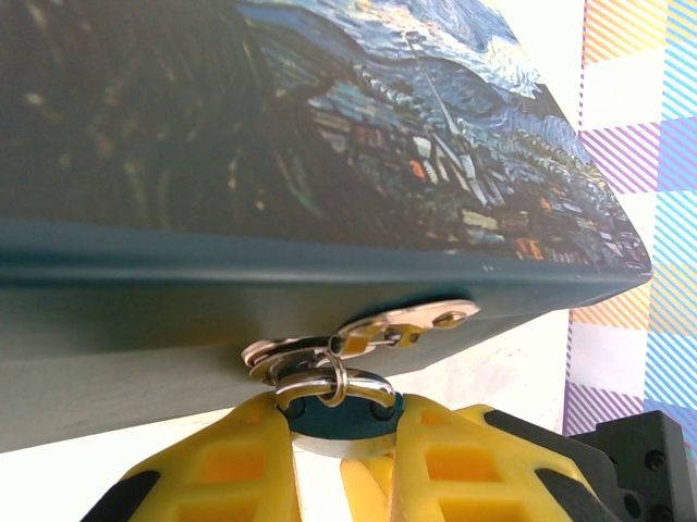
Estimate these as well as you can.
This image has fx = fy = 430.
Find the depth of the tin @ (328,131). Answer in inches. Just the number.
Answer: 2.4
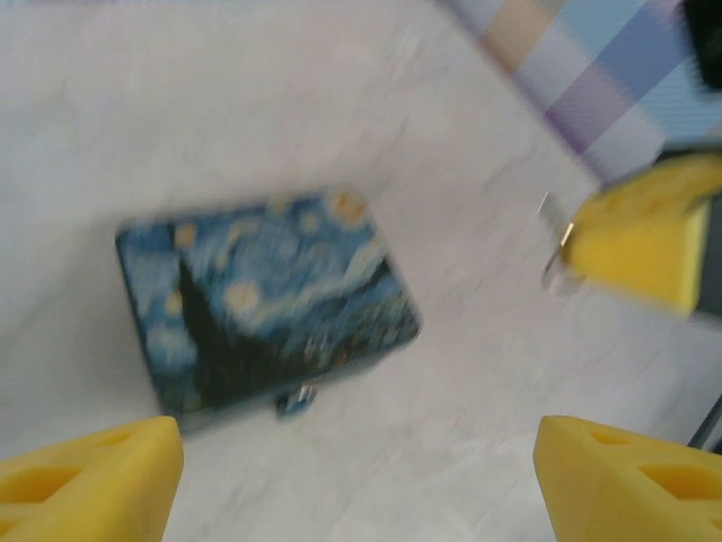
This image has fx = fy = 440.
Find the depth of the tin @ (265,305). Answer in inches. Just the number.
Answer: 10.9
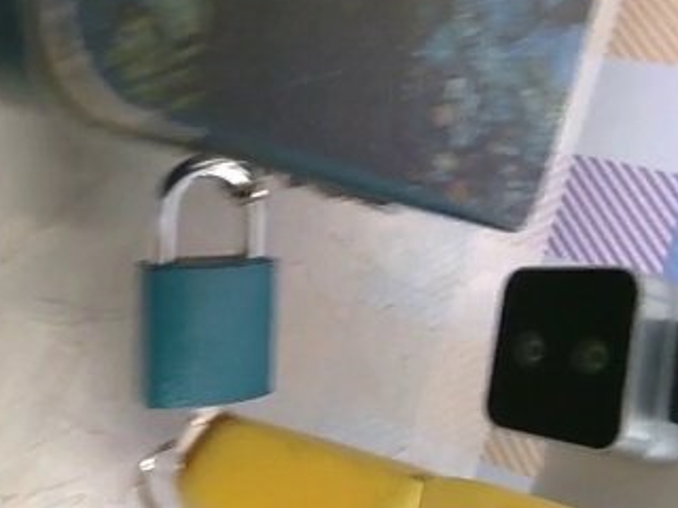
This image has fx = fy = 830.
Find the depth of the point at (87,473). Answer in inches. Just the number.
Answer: 7.8
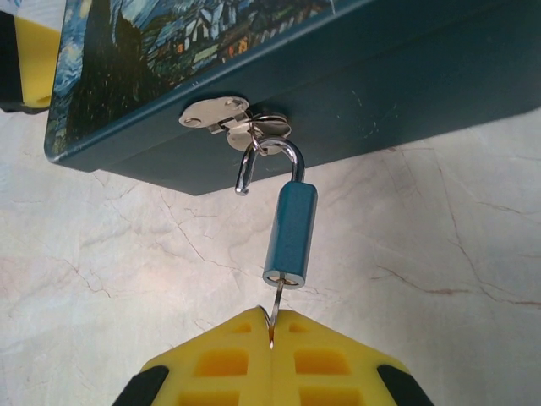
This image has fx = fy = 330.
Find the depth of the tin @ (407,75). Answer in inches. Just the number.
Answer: 3.4
